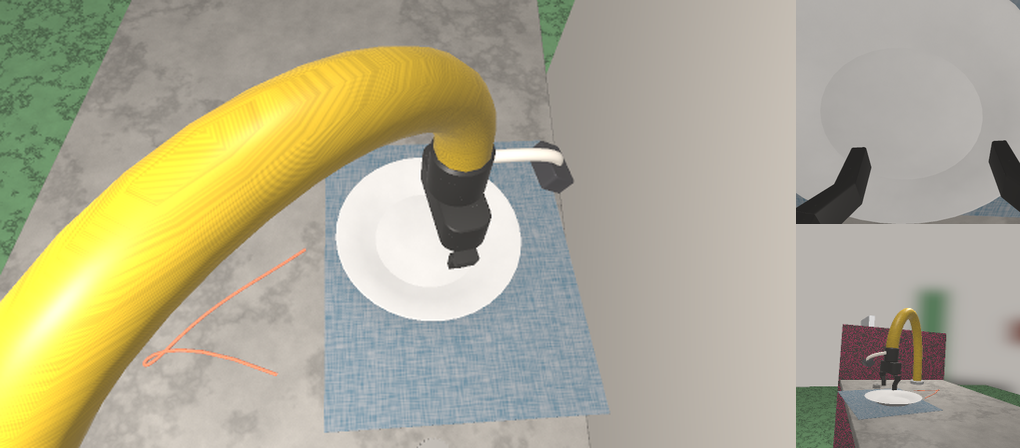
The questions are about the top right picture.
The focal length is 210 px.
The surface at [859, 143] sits 20.6 centimeters from the camera.
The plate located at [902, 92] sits 17.3 centimeters from the camera.
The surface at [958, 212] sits 23.2 centimeters from the camera.
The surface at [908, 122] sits 19.0 centimeters from the camera.
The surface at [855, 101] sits 18.0 centimeters from the camera.
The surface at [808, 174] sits 21.5 centimeters from the camera.
